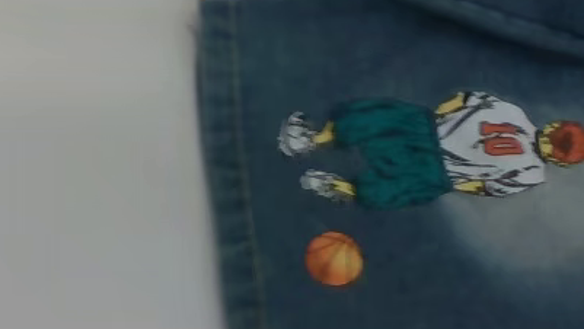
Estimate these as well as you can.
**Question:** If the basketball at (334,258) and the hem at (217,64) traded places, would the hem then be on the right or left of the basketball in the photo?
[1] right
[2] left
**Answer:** [1] right

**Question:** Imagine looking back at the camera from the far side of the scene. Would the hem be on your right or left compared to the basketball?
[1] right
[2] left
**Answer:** [1] right

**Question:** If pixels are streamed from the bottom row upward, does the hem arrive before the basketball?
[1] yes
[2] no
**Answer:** [2] no

